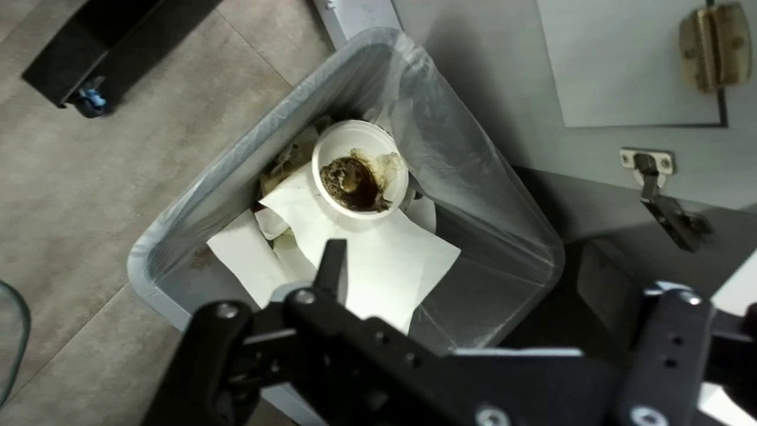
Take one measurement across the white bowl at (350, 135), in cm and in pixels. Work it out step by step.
True span ~ 15.4 cm
Opposite edges: (335, 124), (382, 217)
Apparent span = sqrt((382 - 335)**2 + (217 - 124)**2) = 104 px
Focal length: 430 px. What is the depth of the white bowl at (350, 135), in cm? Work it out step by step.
Depth = focal length * true span / apparent span = 430 * 15.4 / 104 = 63.7 cm
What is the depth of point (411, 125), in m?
0.509
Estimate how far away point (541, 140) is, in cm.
52.3
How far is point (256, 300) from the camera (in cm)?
55.0
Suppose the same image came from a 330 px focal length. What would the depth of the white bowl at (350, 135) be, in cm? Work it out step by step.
Depth = focal length * true span / apparent span = 330 * 15.4 / 104 = 48.9 cm
